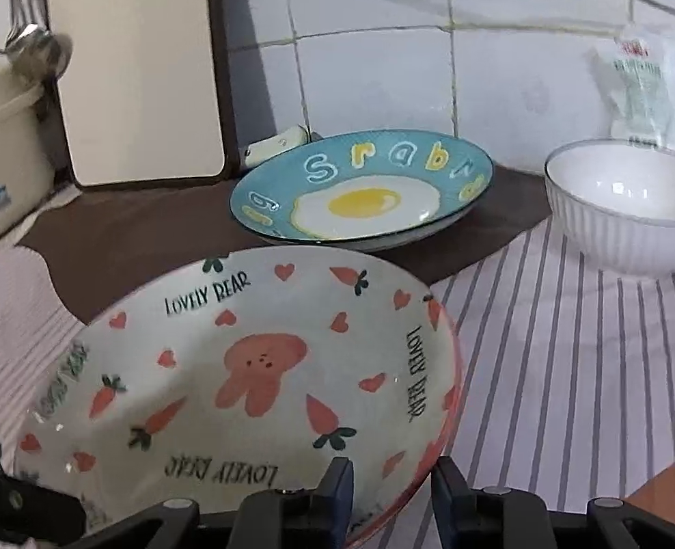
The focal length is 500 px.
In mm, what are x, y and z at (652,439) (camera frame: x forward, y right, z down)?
(180, 134, 67)

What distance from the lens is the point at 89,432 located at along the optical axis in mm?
222

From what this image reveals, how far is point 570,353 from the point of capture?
0.233 meters

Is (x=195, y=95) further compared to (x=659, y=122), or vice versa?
(x=195, y=95)

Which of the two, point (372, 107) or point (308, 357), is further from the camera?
point (372, 107)

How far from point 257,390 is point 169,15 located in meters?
0.401

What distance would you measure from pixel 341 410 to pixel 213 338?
0.099 meters

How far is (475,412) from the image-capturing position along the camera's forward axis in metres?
0.211

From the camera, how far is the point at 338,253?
0.262 metres

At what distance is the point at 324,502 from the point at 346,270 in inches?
6.54

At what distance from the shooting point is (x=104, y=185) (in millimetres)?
578

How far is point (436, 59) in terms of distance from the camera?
1.378ft

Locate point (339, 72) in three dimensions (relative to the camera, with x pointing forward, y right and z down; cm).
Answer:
(46.6, -0.2, -19.5)

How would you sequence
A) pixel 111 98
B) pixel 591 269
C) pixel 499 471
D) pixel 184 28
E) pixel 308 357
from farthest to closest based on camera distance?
pixel 111 98 > pixel 184 28 > pixel 591 269 > pixel 308 357 > pixel 499 471

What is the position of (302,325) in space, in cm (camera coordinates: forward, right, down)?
(26.1, -1.8, 2.6)

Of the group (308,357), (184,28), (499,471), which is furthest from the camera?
(184,28)

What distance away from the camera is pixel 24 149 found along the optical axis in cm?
55.8

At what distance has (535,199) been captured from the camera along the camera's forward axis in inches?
14.82

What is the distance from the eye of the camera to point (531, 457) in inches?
7.35

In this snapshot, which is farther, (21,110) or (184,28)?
(21,110)

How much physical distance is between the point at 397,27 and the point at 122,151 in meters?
0.331

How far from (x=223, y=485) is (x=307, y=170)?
12.27 inches

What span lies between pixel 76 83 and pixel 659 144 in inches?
24.08
